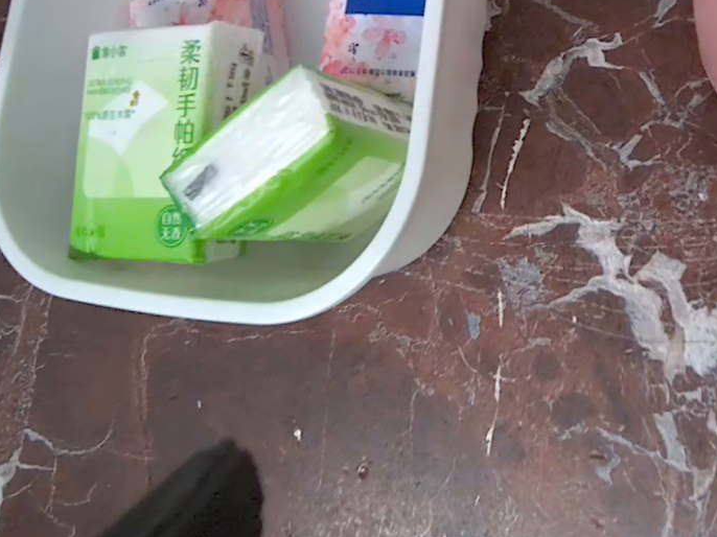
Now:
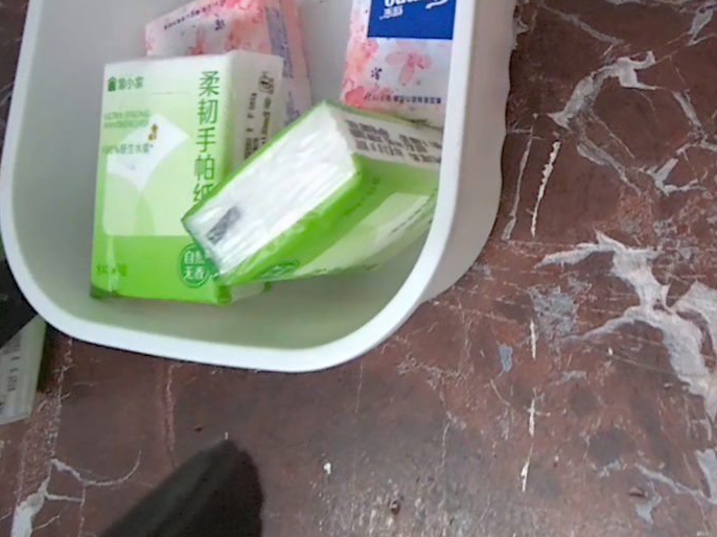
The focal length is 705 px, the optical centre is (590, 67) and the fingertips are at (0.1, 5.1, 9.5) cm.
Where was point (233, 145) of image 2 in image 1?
[212, 111]
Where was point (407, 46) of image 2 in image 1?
[383, 22]
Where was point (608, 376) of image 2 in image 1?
[572, 343]
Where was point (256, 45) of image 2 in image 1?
[238, 20]
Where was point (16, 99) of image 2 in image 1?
[0, 69]
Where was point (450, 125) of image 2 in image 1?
[421, 93]
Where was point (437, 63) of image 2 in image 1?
[411, 37]
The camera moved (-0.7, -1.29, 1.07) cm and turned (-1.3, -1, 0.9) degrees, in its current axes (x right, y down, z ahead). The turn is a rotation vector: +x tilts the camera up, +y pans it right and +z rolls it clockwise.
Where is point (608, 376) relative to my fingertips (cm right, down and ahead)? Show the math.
Match in image 1: (572, 343)
Lens distortion: small
Without the rotation = (572, 343) rotated by (1.3, 1, -0.9) degrees = (589, 325)
Shift in y = 325 - 376 = -51 px
Pixels from centre = 325 - 67 = 258 px
Depth = (focal length * move down - pixels from centre * move ahead) / shift = (705 * (-1.29) - 258 * 1.07) / (-51) = (-909.45 - 276.06) / (-51) = -1185.51 / (-51) = 23.2 cm
Right of the camera ≈ 0.6 cm
Down from the camera ≈ 9.4 cm
Offset = (right, down, depth) - fingertips = (0.6, 9.4, 23.2) - (0.1, 5.1, 9.5) = (0.5, 4.3, 13.7) cm
Is that point where the fingertips would close? no
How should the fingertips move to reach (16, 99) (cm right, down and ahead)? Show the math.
Match in image 1: (0, 69)
Lens distortion: small
Without the rotation = (0, 69) rotated by (1.3, 1, -0.9) degrees = (21, 62)
Shift in y = 62 - 99 = -37 px
Pixels from centre = 62 - 67 = -5 px
Depth = (focal length * move down - pixels from centre * move ahead) / shift = (705 * (-1.29) - (-5) * 1.07) / (-37) = (-909.45 - (-5.35)) / (-37) = -904.1 / (-37) = 24.4 cm
Right of the camera = (x - centre x) * depth / focal length = (16 - 590) * 24.4 / 705 = -19.9 cm
Down from the camera = (y - centre y) * depth / focal length = (99 - 67) * 24.4 / 705 = 1.1 cm
Offset = (right, down, depth) - fingertips = (-19.9, 1.1, 24.4) - (0.1, 5.1, 9.5) = (-20.0, -4.0, 14.9) cm
Is that point where the fingertips would close? no
